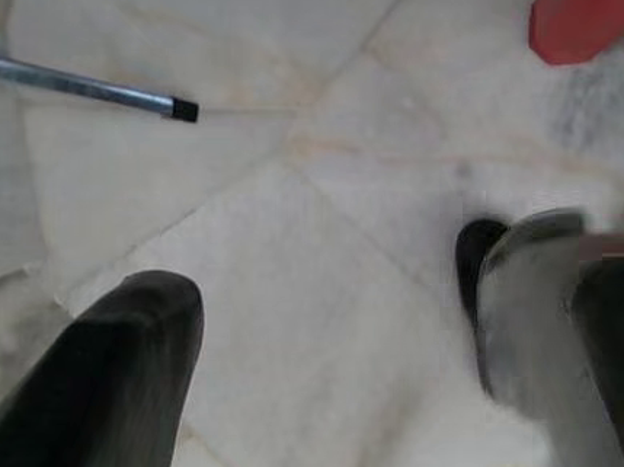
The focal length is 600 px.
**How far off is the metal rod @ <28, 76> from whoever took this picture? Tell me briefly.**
From the lens, the metal rod @ <28, 76> is about 54.1cm away.

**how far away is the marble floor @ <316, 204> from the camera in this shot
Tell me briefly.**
The range from the camera to the marble floor @ <316, 204> is 64.9cm.

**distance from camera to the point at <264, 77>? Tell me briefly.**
The distance from the camera to the point at <264, 77> is 65.3cm.

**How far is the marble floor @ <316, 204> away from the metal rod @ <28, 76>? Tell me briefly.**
The metal rod @ <28, 76> lies at a distance from the marble floor @ <316, 204> of about 29.6cm.

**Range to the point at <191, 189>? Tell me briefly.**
Looking through the camera, the point at <191, 189> is about 67.6cm away.

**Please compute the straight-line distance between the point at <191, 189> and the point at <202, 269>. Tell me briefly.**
Straight-line distance, the point at <191, 189> to the point at <202, 269>: 9.1cm.

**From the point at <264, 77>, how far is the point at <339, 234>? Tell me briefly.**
A straight line from the point at <264, 77> to the point at <339, 234> would be 18.9cm long.

